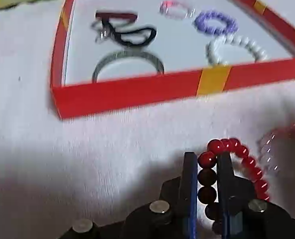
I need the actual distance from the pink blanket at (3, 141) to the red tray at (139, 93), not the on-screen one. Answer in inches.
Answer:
4.7 in
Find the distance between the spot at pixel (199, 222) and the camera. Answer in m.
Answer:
0.135 m
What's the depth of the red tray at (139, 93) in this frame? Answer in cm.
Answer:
18.5 cm
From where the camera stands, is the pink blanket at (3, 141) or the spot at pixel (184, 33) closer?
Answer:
the pink blanket at (3, 141)
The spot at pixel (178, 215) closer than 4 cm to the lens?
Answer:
no
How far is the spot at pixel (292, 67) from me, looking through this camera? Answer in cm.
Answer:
20.3 cm
